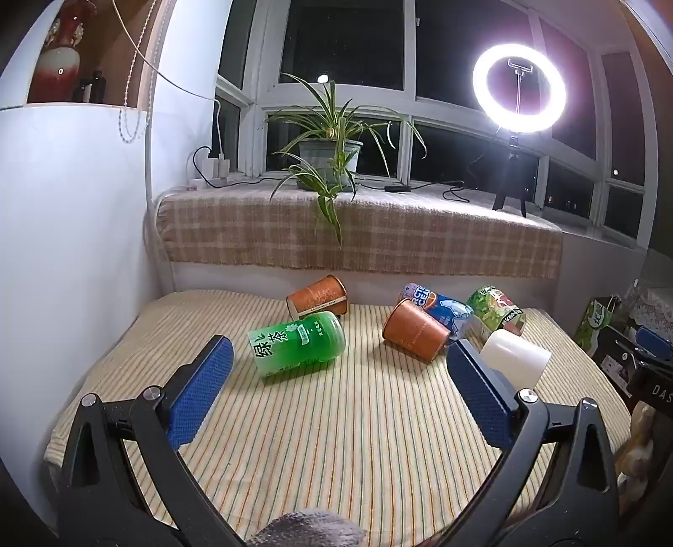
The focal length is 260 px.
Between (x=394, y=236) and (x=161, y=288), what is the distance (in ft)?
1.720

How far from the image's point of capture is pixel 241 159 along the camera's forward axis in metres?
1.059

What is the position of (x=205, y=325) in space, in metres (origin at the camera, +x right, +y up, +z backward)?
(-0.221, -0.098, -0.385)

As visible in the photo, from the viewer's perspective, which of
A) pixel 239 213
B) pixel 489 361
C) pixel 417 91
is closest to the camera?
pixel 489 361

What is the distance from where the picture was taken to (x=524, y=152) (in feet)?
3.658

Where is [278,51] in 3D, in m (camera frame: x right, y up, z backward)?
(-0.283, 1.031, -0.903)

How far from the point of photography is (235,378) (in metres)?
0.290

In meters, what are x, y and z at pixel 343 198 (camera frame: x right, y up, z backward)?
(0.011, 0.121, -0.451)

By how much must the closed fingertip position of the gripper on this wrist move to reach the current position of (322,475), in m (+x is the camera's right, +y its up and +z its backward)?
(-0.013, -0.161, -0.054)

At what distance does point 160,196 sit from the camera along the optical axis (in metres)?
0.446

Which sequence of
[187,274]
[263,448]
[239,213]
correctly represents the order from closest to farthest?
[263,448] < [239,213] < [187,274]

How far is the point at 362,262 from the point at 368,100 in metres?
0.943

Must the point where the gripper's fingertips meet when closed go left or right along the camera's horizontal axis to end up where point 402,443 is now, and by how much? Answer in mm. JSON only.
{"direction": "right", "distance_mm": 69}

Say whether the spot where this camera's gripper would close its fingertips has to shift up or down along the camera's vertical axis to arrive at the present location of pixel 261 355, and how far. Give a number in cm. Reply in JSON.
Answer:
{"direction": "down", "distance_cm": 6.9}

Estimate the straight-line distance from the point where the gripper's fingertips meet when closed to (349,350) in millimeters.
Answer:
253

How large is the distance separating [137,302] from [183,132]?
42.3 centimetres

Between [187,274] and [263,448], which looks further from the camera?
[187,274]

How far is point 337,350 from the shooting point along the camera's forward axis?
318mm

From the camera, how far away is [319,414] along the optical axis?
0.257 meters

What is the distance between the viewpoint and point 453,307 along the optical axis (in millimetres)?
374

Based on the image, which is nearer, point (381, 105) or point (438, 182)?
point (381, 105)

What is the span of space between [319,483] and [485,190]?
1462mm

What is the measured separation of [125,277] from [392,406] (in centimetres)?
50.3

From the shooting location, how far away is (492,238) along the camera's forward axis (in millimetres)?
465

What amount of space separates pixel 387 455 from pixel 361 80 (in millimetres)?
1342

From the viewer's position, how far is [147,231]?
17.37 inches
